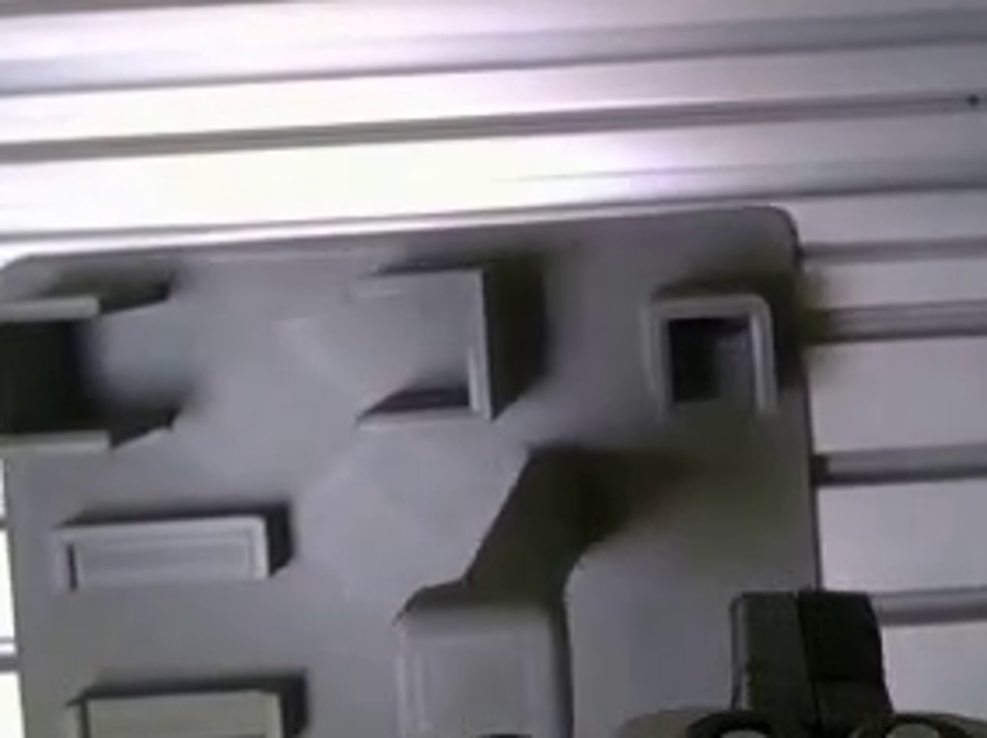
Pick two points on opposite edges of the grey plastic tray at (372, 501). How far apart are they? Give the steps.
Actual size ≈ 21.6 cm
Edges: (14, 589), (813, 532)
Apparent size = √((813 - 14)² + (589 - 532)²) = 801 px
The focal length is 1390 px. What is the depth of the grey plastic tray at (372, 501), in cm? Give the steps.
Depth = focal length × actual size / apparent size = 1390 × 21.6 / 801 = 37.5 cm
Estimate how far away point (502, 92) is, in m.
0.38
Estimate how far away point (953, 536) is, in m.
0.38
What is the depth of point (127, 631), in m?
0.37
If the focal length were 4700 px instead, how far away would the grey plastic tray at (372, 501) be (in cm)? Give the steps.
Depth = focal length × actual size / apparent size = 4700 × 21.6 / 801 = 126.7 cm
